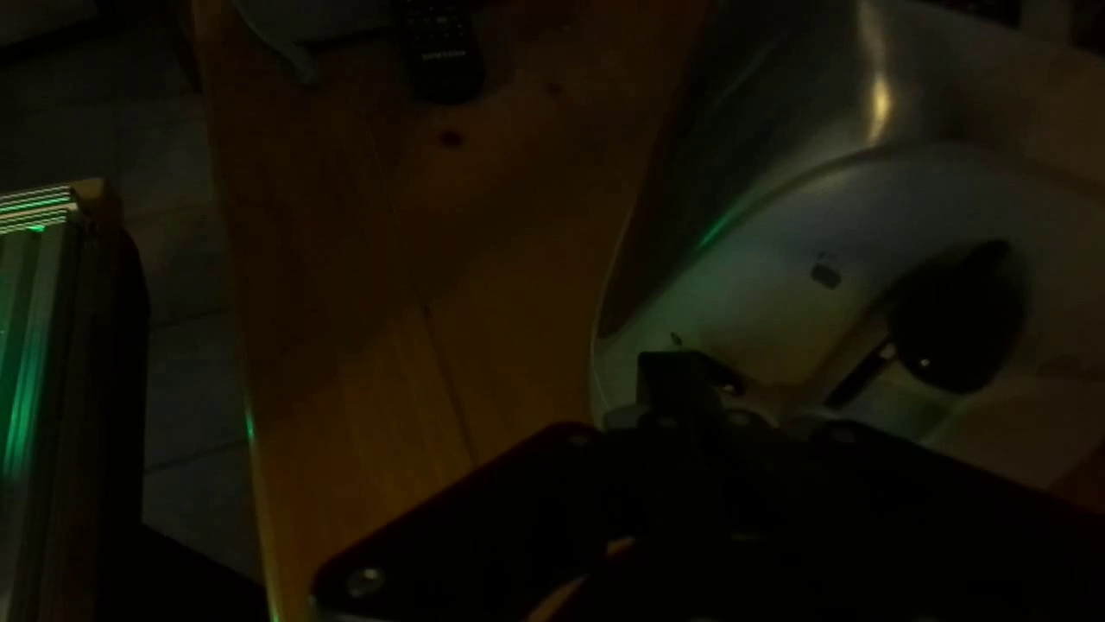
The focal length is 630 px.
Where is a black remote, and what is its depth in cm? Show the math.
Pixel: (443, 59)
Edge pixels: (403, 56), (475, 40)
Apparent span = sqrt((475 - 403)^2 + (56 - 40)^2) = 74 px
Real span: about 4.4 cm
Distance = focal length * real span / apparent span = 630 * 4.4 / 74 = 37.5 cm
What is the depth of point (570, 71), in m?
0.399
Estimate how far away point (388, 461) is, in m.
0.262
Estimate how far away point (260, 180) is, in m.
0.339
